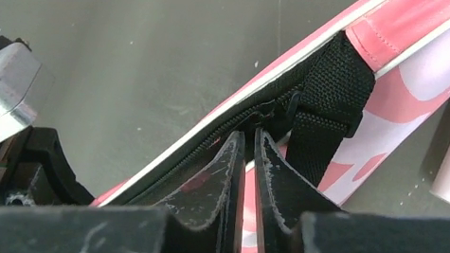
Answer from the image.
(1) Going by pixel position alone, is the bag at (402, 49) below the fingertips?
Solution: No.
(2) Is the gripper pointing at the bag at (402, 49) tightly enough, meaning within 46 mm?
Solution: no
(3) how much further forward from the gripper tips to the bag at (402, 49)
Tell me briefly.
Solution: 25 mm along the approach axis.
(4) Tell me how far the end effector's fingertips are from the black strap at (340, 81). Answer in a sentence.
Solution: The gap is 42 mm.
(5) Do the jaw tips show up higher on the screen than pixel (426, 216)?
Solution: Yes.
